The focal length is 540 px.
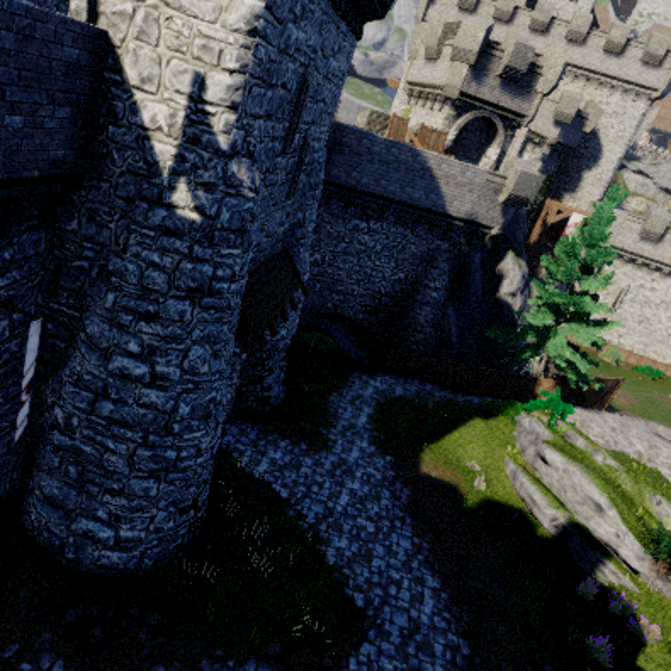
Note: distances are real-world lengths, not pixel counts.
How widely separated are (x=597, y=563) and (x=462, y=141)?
26133 mm

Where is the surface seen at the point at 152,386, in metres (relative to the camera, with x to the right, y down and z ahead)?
(-3.85, 1.05, 11.02)

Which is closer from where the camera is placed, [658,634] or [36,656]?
[36,656]

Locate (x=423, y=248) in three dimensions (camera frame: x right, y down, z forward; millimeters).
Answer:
(4507, -4628, 29156)

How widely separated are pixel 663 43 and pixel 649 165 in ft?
121

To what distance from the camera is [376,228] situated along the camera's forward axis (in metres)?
27.6

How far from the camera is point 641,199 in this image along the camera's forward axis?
76180mm

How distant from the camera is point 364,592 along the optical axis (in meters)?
14.5

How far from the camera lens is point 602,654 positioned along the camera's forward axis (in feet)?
50.5

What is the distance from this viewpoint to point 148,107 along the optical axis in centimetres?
970

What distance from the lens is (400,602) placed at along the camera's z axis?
47.9 ft

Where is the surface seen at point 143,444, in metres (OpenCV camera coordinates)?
(-4.14, 2.30, 11.32)

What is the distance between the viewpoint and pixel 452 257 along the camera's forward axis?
29803mm

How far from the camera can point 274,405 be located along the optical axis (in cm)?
2117

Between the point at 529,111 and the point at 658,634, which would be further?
the point at 529,111

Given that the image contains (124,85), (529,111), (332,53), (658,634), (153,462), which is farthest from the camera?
(529,111)

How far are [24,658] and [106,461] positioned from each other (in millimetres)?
3833

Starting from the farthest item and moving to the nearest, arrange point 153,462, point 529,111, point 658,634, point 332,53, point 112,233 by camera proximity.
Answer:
point 529,111 > point 658,634 > point 332,53 > point 153,462 > point 112,233

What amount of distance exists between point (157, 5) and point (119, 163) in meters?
2.87

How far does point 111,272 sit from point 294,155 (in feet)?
21.3

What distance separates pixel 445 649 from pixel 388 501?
5.04m

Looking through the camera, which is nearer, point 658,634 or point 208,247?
point 208,247

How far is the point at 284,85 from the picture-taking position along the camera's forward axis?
11430 millimetres
